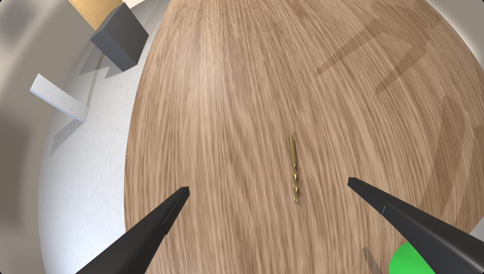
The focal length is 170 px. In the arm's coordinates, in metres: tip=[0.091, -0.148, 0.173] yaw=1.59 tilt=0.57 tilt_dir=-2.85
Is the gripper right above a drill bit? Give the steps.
Drill bit: at (294, 170)
Where the gripper would land: (275, 192)
Offset right in the image ≈ 0.020 m
Offset up in the image ≈ 0.021 m
Image right, in the arm's axes = (cos(yaw), sin(yaw)) = (cos(1.59), sin(1.59)) = (-0.019, 1.000)
Image up, in the arm's axes = (-sin(yaw), cos(yaw)) = (-1.000, -0.019)
Move = offset right * image right + offset up * image up = 0.020 * (-0.019, 1.000) + 0.021 * (-1.000, -0.019) = (-0.021, 0.020) m
Goal = tip + move = (0.091, -0.148) + (-0.021, 0.020) = (0.070, -0.128) m
Length of the move = sqrt((-0.021)^2 + 0.020^2) = 0.029 m
Lined up (within 0.02 m)? 0.029 >= 0.02, so no
